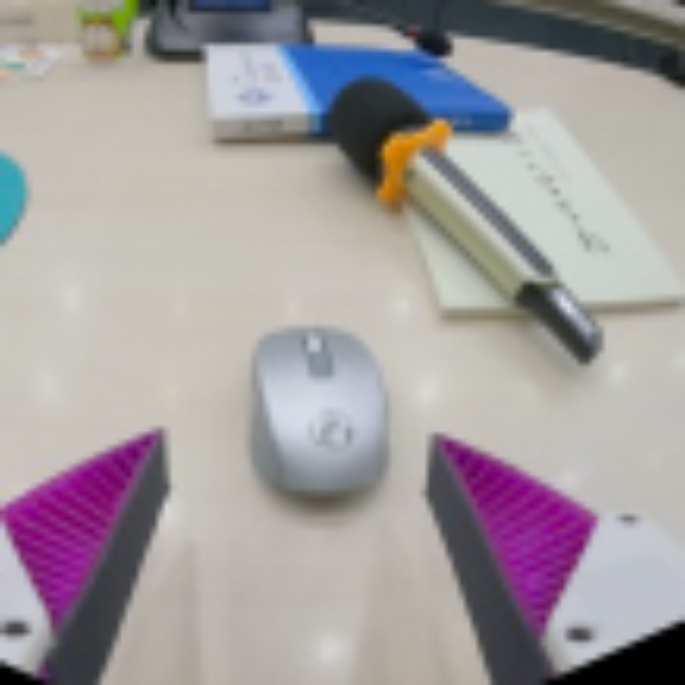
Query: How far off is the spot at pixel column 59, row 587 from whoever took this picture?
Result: approximately 9 centimetres
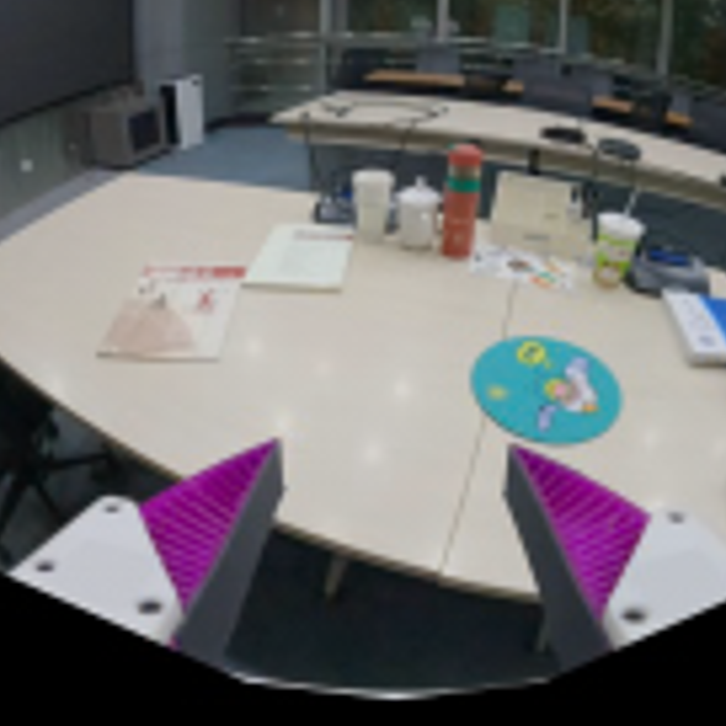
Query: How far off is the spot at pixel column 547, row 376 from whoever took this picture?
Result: approximately 64 centimetres
